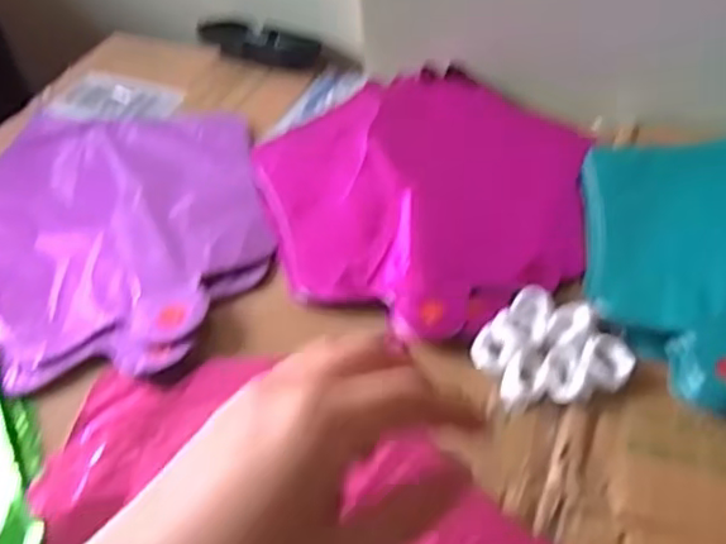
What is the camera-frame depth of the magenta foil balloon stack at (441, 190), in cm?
53.5
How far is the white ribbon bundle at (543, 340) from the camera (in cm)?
42.4
